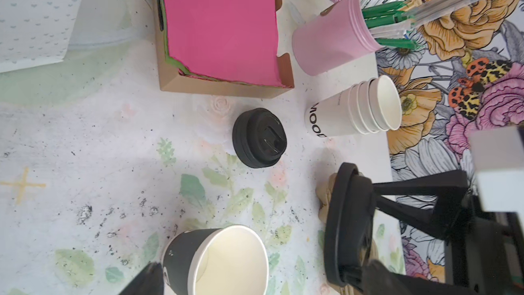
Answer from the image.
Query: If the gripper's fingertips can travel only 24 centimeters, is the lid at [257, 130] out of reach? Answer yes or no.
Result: yes
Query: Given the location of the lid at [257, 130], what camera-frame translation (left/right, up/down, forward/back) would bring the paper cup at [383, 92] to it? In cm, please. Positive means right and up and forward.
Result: (-20.4, -5.8, -3.7)
